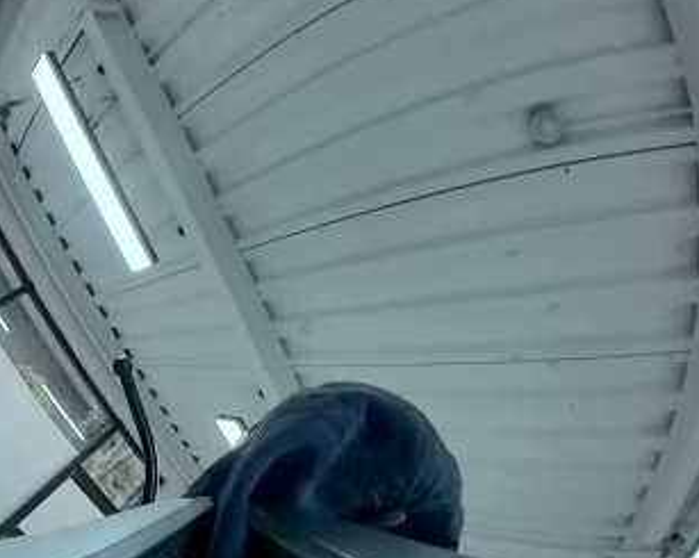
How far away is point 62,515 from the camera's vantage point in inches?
75.96

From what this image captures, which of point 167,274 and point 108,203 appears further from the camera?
point 167,274

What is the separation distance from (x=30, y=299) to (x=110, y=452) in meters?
1.738

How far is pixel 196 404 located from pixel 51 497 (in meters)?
1.740

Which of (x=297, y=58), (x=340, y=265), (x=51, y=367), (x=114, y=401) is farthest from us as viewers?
(x=114, y=401)

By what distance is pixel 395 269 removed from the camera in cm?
146.6

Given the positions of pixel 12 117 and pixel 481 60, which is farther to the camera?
pixel 12 117

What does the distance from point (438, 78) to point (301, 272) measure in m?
0.945

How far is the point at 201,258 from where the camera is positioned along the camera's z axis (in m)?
1.512

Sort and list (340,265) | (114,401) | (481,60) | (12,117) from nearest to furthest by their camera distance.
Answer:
1. (481,60)
2. (340,265)
3. (12,117)
4. (114,401)

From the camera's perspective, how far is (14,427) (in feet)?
5.922

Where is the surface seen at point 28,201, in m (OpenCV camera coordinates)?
(-2.514, -0.774, 2.018)

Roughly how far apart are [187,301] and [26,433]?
6.816 ft

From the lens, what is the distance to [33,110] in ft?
5.485

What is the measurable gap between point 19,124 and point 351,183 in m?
2.576

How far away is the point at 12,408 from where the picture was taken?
1.830m

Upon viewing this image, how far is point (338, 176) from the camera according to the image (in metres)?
1.376

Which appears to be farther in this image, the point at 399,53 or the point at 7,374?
the point at 7,374

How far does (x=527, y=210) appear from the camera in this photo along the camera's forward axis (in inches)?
47.56

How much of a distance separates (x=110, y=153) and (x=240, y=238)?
0.992 m

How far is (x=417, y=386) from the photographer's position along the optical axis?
65.05 inches

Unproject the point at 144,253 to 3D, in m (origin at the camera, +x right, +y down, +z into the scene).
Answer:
(-0.923, -0.145, 1.404)

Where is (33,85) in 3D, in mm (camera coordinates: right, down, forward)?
(-1951, -1454, 1572)
